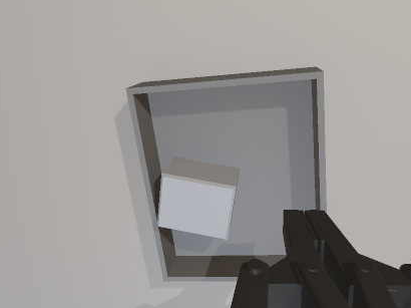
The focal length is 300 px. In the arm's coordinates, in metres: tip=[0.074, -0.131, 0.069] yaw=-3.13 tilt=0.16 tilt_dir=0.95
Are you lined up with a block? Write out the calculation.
Block: at (197, 196)
Where the gripper would land: (294, 176)
Gap right in the image ≈ -0.047 m
Gap up in the image ≈ -0.002 m
Image right, in the arm's axes = (cos(yaw), sin(yaw)) = (cos(-3.13), sin(-3.13)) = (-1.000, -0.012)
Image up, in the arm's axes = (-sin(yaw), cos(yaw)) = (0.012, -1.000)
Move = gap right × image right + gap up × image up = -0.047 × (-1.000, -0.012) + (-0.002) × (0.012, -1.000) = (0.047, 0.003) m
Goal = tip + move = (0.074, -0.131) + (0.047, 0.003) = (0.121, -0.128) m
Length of the move = √(0.047² + 0.003²) = 0.047 m
Lined up (within 0.02 m)? 0.047 ≥ 0.02, so no
